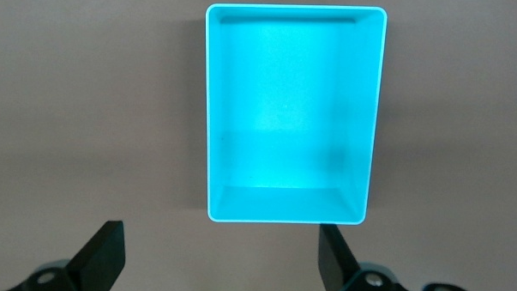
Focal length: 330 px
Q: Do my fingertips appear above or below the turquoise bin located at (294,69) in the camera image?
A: below
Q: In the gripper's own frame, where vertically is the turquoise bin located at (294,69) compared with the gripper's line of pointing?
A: 80 mm up
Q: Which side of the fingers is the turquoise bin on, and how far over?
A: 91 mm right
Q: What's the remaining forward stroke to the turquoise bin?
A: around 381 mm
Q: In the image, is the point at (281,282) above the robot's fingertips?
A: no
